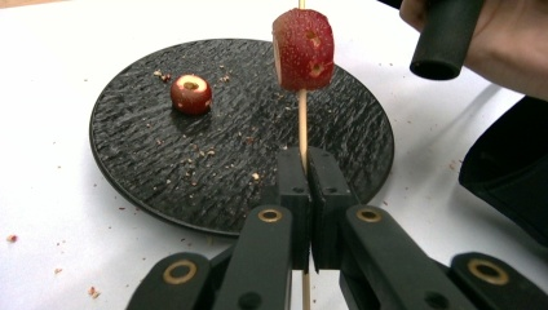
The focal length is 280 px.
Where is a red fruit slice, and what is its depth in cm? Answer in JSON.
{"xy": [190, 89], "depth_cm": 20.0}
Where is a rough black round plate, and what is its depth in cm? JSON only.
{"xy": [181, 162], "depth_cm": 17.4}
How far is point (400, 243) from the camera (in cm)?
6.0
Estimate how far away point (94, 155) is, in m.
0.16
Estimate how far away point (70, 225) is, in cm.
15.1
